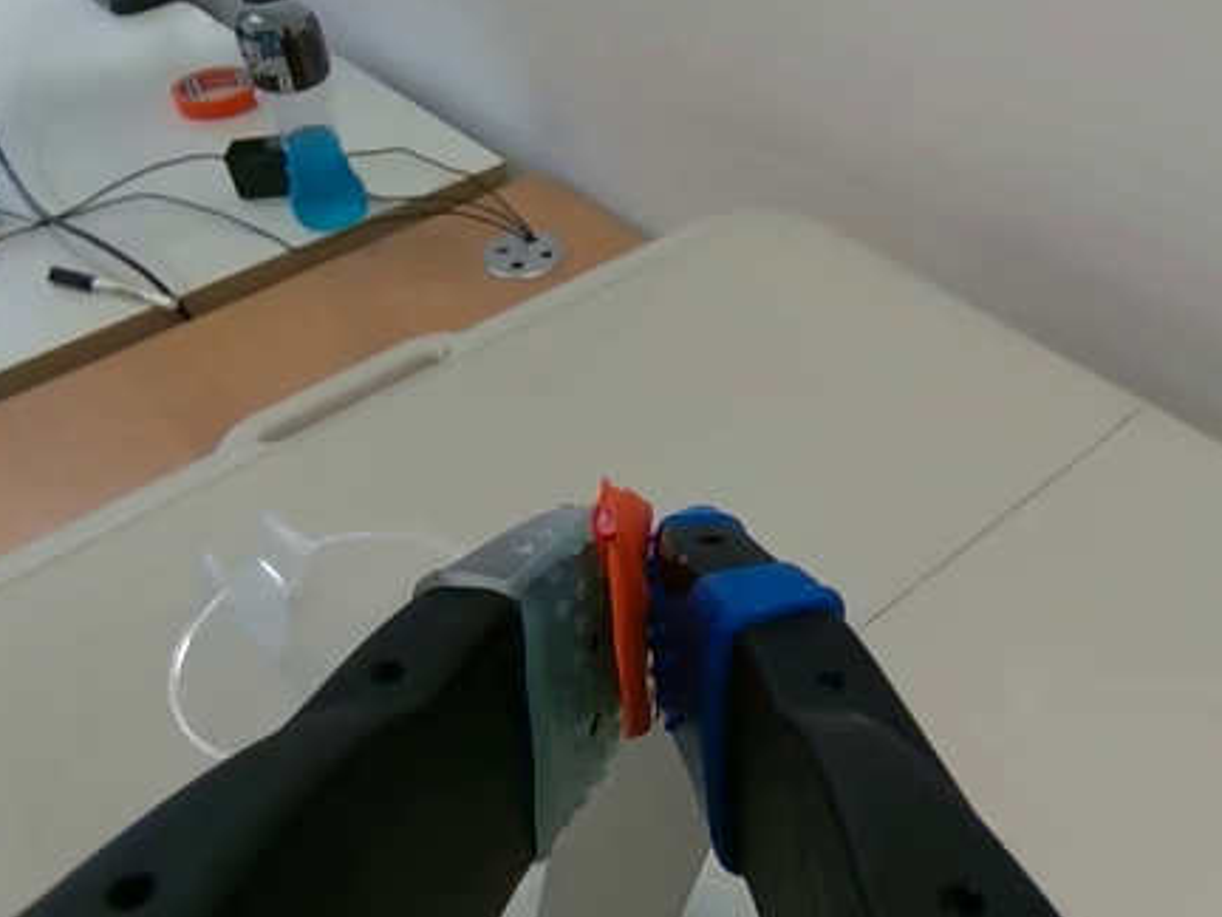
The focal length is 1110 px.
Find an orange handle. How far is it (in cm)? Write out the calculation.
Pixel: (626, 598)
Opposite edges: (620, 487), (623, 734)
Apparent span = sqrt((623 - 620)**2 + (734 - 487)**2) = 247 px
Actual span ~ 2.8 cm
Depth = focal length * actual span / apparent span = 1110 * 2.8 / 247 = 12.6 cm
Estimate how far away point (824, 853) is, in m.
0.07
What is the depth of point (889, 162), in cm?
76.3
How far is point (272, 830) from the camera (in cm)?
7.0
